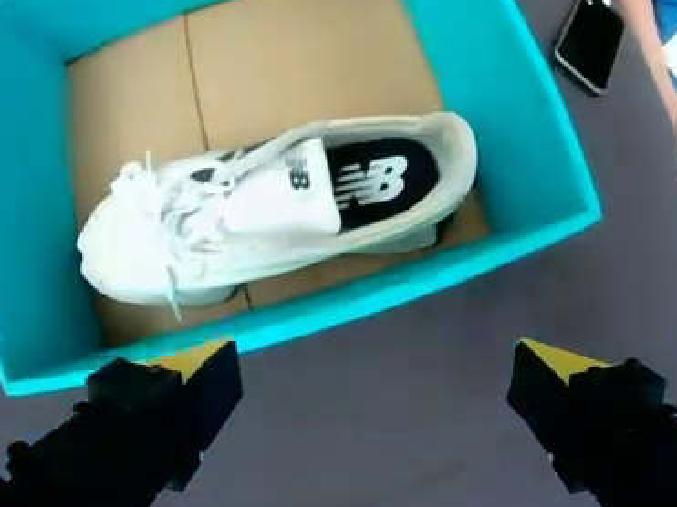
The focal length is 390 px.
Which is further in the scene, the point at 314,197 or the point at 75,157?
the point at 75,157

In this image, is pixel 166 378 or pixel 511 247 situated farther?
pixel 511 247

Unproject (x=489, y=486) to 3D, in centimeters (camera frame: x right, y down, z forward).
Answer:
(14.0, 23.6, 30.9)

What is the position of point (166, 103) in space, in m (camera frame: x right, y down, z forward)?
(-0.155, -0.127, 0.297)

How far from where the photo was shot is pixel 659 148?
0.33m

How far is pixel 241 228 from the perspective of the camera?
20.7cm

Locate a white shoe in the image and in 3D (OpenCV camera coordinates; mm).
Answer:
(261, 212), at (-42, -22, 206)

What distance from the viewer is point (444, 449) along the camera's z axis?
30.8cm

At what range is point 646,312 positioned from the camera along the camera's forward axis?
0.32 meters

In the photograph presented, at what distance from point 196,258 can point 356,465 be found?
0.23 metres

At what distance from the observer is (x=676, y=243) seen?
32.2 centimetres

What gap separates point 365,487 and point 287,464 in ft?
0.24

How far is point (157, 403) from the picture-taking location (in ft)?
0.23

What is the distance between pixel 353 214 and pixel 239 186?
0.08 m

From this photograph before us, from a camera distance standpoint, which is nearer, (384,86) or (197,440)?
(197,440)

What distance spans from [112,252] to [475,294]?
28.2 centimetres

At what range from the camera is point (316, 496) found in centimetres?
30.4

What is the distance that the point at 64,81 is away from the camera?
0.29 m
